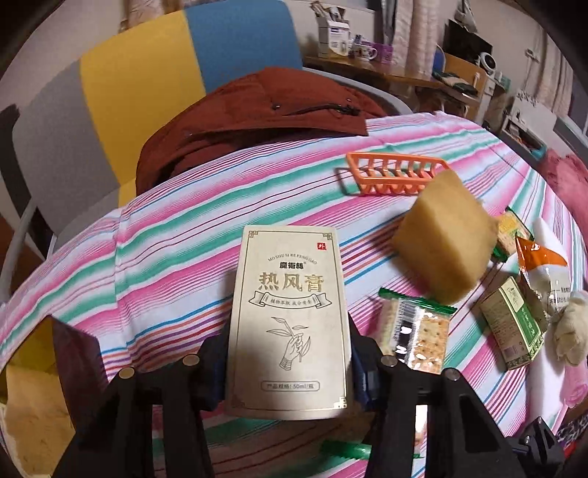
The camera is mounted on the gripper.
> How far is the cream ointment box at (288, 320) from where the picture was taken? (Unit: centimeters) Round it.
The camera is 9 cm from the cream ointment box at (288, 320).
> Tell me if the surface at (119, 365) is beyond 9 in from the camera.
No
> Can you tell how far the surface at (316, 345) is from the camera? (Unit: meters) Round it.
The camera is 0.08 m from the surface at (316, 345).
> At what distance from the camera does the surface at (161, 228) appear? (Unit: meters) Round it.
Close to 0.19 m.
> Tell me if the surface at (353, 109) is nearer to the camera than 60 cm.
Yes
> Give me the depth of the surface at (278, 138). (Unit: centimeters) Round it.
Around 27 cm.
